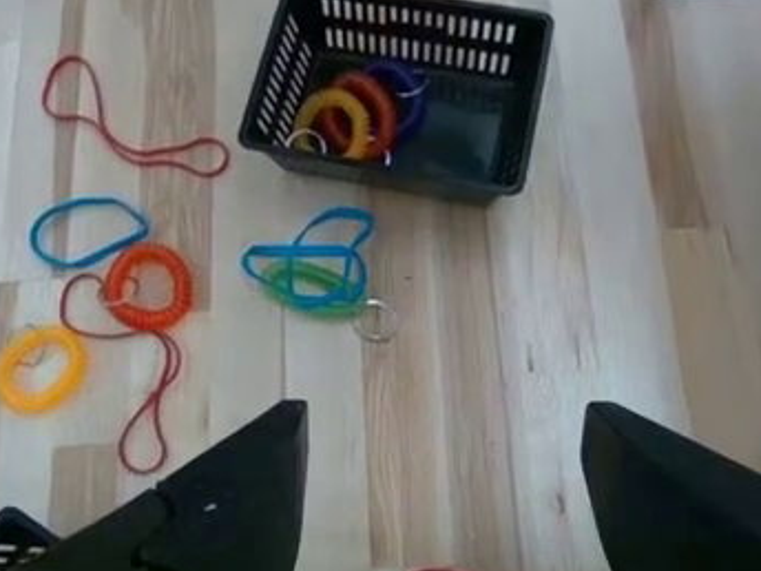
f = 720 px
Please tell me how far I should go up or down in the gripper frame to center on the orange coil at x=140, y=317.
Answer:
Down by 9.6 cm
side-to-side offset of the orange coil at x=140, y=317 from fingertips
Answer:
Left by 15.0 cm
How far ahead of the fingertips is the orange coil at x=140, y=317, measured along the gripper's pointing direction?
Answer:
29.0 cm
